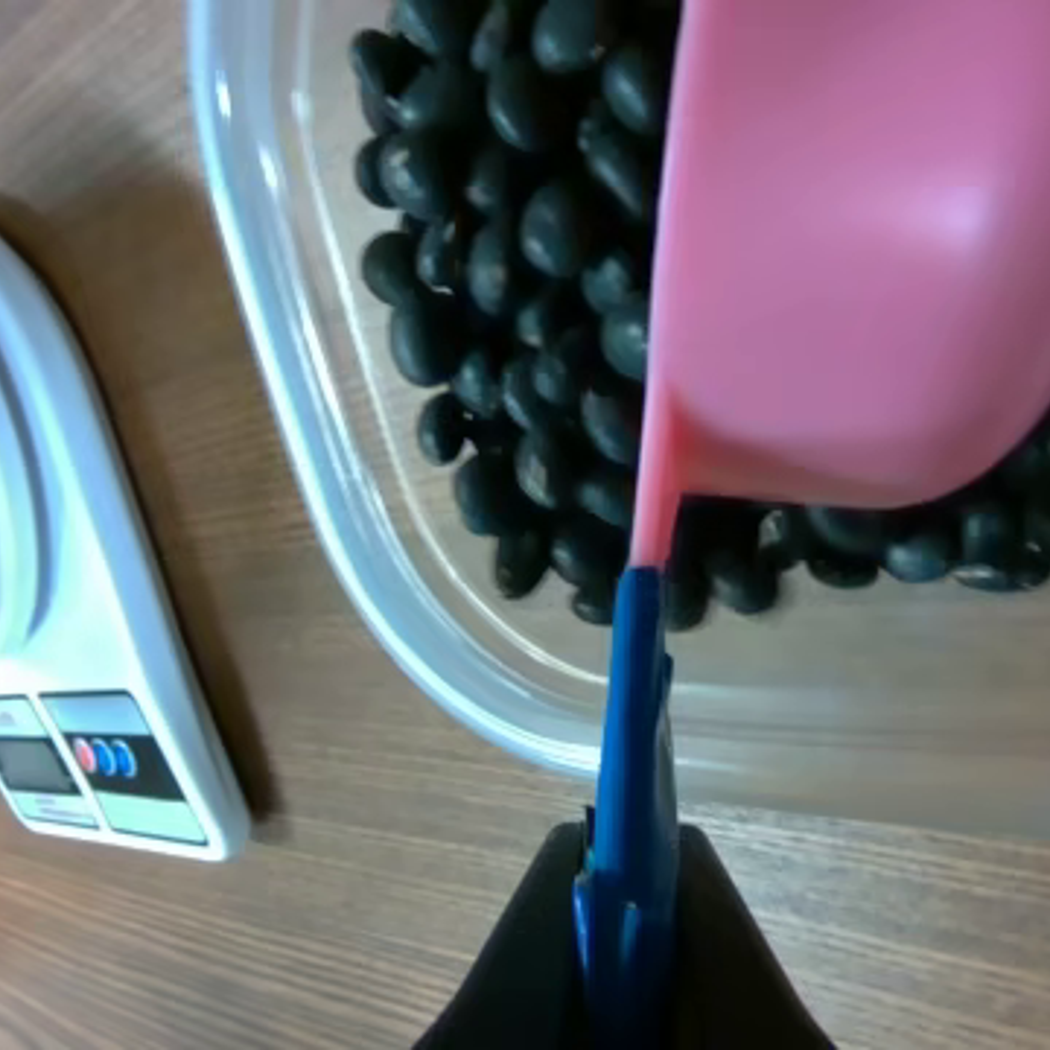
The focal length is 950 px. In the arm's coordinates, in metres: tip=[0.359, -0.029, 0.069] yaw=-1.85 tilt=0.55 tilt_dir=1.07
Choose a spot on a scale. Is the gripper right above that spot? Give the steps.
Scale: at (74, 695)
Going straight down, the gripper lands at: (880, 604)
Offset right in the image ≈ -0.245 m
Offset up in the image ≈ -0.081 m
Image right, in the arm's axes = (cos(yaw), sin(yaw)) = (cos(-1.85), sin(-1.85)) = (-0.276, -0.961)
Image up, in the arm's axes = (-sin(yaw), cos(yaw)) = (0.961, -0.276)
Move = offset right * image right + offset up * image up = -0.245 * (-0.276, -0.961) + (-0.081) * (0.961, -0.276) = (-0.010, 0.258) m
Goal = tip + move = (0.359, -0.029) + (-0.010, 0.258) = (0.349, 0.229) m
Length of the move = sqrt((-0.010)^2 + 0.258^2) = 0.258 m
Lined up (within 0.02 m)? 0.258 >= 0.02, so no
